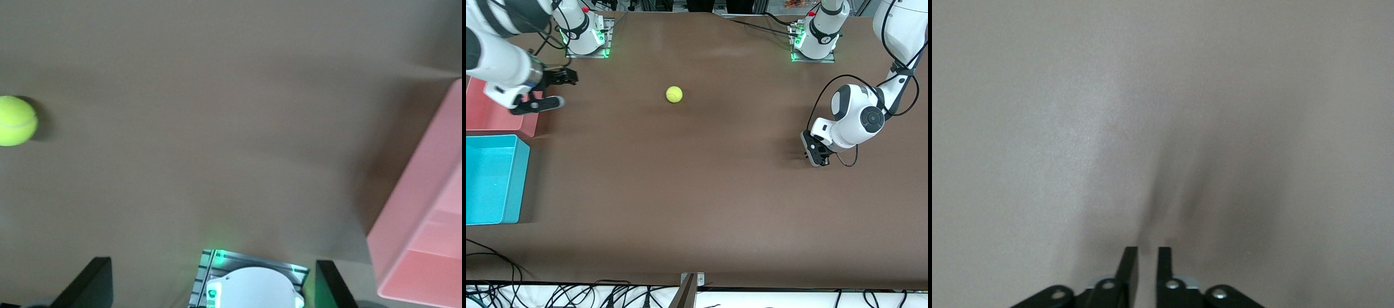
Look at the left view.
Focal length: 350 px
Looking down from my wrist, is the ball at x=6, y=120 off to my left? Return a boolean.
True
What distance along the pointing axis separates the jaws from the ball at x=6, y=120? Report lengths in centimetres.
27.9 centimetres
